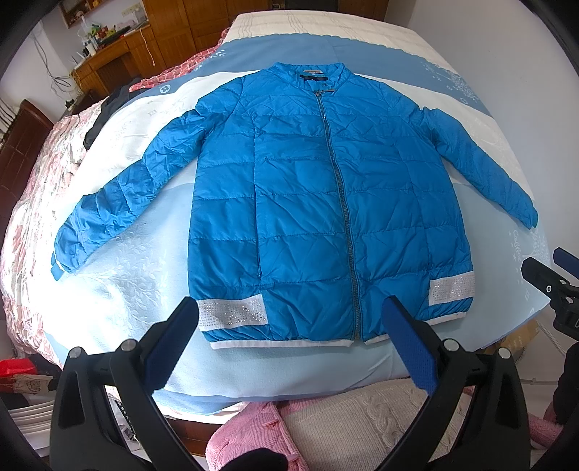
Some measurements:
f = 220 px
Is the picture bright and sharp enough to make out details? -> Yes, the scene is evenly lit and mostly in sharp focus.
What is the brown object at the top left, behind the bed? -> It is wooden furniture with cabinet doors.
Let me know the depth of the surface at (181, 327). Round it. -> 9 cm
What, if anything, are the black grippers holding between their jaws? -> Nothing
